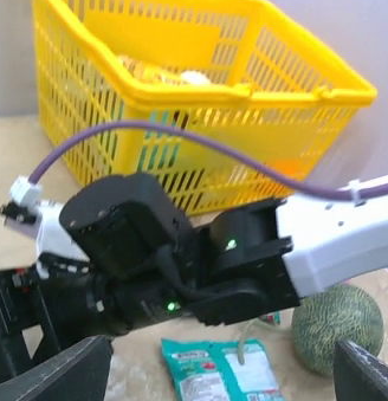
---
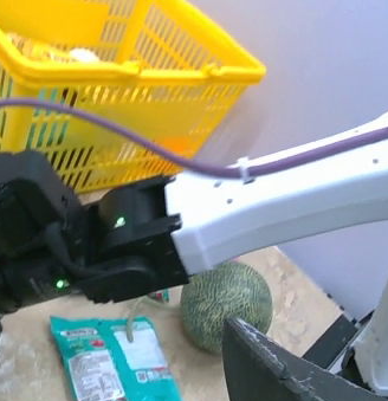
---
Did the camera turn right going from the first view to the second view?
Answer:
Yes.
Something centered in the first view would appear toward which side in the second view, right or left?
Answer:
Left.
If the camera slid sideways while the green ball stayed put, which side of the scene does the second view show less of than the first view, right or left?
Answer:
Left.
